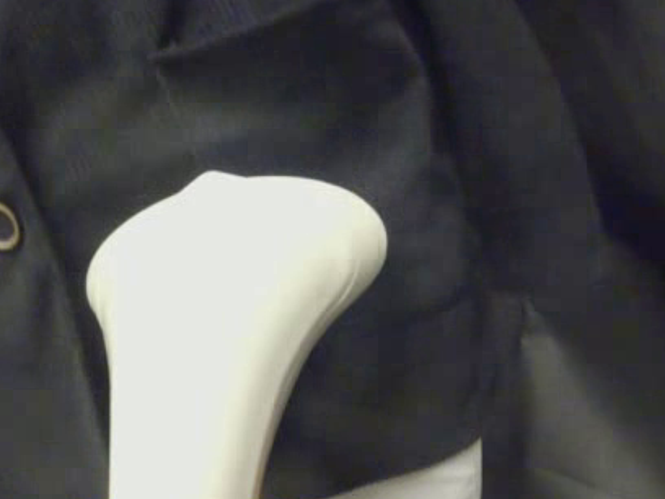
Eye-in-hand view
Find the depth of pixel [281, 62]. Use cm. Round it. 16 centimeters
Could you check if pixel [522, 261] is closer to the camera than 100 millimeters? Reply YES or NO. NO
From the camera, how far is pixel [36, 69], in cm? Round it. 16 centimeters
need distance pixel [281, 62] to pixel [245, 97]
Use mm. 18 millimeters
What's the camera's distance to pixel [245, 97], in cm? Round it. 17 centimeters
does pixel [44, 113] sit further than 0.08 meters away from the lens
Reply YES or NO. YES
